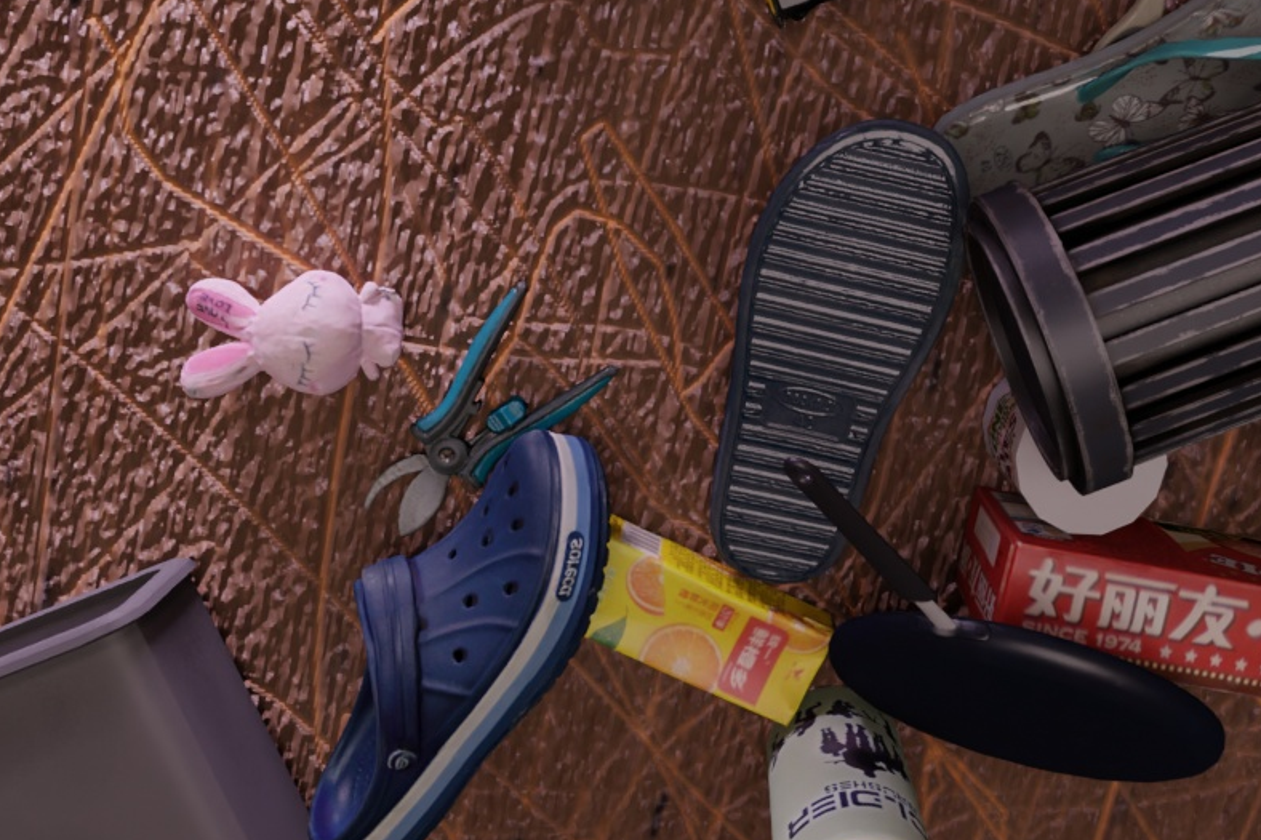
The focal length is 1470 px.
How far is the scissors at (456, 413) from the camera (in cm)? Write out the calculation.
Edge pixels: (366, 504), (616, 368)
Physical span across the line of sight ≈ 14.9 cm
Span in the image = sqrt((616 - 366)^2 + (504 - 368)^2) = 285 px
Depth = focal length * physical span / span in the image = 1470 * 14.9 / 285 = 76.9 cm
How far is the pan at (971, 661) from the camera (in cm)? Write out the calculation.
Edge pixels: (784, 469), (1223, 736)
Physical span across the line of sight ≈ 23.5 cm
Span in the image = sqrt((1223 - 784)^2 + (736 - 469)^2) = 514 px
Depth = focal length * physical span / span in the image = 1470 * 23.5 / 514 = 67.2 cm
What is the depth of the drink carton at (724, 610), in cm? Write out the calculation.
Edge pixels: (603, 569), (820, 669)
Physical span across the line of sight ≈ 12.7 cm
Span in the image = sqrt((820 - 603)^2 + (669 - 569)^2) = 239 px
Depth = focal length * physical span / span in the image = 1470 * 12.7 / 239 = 78.1 cm
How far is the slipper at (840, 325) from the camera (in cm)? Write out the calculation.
Edge pixels: (910, 123), (741, 572)
Physical span across the line of sight ≈ 24.6 cm
Span in the image = sqrt((910 - 741)^2 + (572 - 123)^2) = 480 px
Depth = focal length * physical span / span in the image = 1470 * 24.6 / 480 = 75.3 cm
